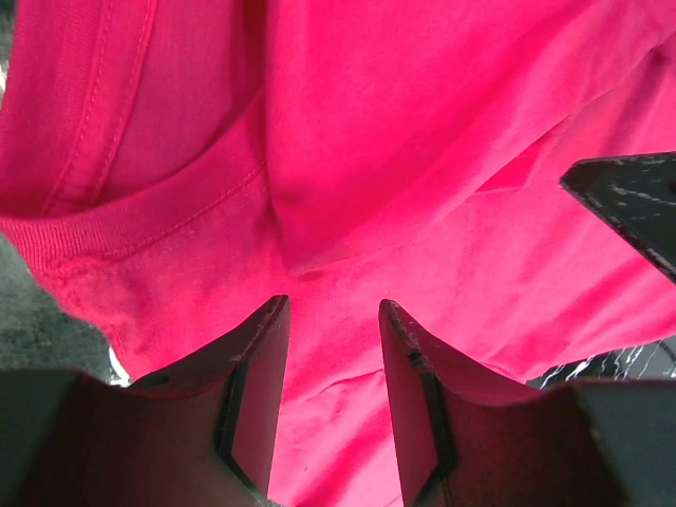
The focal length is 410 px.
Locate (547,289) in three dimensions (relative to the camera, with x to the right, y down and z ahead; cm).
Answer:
(12.3, 1.9, 24.3)

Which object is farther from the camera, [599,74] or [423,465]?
[599,74]

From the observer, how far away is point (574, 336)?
0.899ft

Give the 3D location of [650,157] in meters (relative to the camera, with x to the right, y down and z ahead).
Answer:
(0.113, -0.036, 0.148)

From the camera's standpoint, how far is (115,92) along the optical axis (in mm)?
112

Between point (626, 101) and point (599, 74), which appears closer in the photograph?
point (599, 74)

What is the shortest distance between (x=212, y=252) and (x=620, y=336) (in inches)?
12.06

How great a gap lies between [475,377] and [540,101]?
12.3 cm

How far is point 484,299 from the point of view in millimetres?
224

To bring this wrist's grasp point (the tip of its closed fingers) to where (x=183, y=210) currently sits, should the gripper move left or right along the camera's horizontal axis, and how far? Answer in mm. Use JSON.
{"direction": "left", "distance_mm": 48}

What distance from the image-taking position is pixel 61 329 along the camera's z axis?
143mm

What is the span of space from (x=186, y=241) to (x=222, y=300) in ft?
0.098

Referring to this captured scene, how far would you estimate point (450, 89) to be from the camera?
151mm

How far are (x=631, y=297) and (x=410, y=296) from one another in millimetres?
188

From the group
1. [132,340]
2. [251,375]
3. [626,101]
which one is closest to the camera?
[251,375]

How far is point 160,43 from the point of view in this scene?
0.111 meters

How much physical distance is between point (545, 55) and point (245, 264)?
13.7 cm

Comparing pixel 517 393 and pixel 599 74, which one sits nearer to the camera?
pixel 517 393

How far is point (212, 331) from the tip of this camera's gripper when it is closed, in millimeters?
51

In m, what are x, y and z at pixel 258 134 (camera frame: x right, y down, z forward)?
(-0.026, -0.040, 0.133)

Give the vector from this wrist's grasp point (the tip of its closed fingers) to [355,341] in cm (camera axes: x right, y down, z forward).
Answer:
(0.9, 2.1, 4.6)

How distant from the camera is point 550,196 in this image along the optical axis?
207mm

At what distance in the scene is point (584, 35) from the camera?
160mm

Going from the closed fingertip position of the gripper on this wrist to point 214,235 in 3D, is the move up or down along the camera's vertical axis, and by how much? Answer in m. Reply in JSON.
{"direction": "up", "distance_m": 0.027}

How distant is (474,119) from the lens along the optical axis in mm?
154

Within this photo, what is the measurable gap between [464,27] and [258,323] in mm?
121

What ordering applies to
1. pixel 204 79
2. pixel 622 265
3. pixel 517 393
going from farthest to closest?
pixel 622 265, pixel 204 79, pixel 517 393
